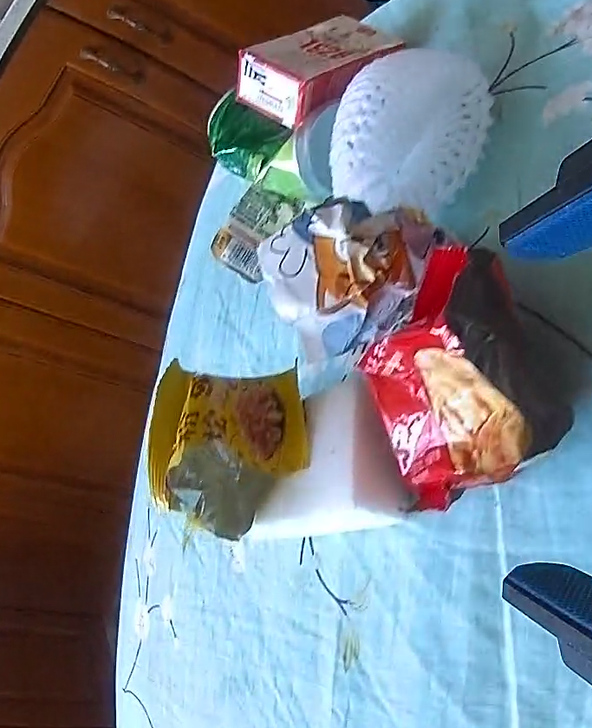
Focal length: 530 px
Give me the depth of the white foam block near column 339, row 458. 0.179 meters or so.
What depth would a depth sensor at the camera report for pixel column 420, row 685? 0.156 meters or so.
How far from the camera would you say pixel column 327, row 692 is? The depth is 0.187 meters.
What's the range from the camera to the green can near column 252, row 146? 0.263 meters or so.
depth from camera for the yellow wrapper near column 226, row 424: Somewhere near 0.182 meters.
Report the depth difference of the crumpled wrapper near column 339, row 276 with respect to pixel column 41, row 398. I'd say -0.787 meters.
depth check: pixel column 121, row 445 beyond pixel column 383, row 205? yes
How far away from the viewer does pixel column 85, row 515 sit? About 1.162 meters.
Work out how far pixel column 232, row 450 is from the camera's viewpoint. I'd estimate 0.179 meters.
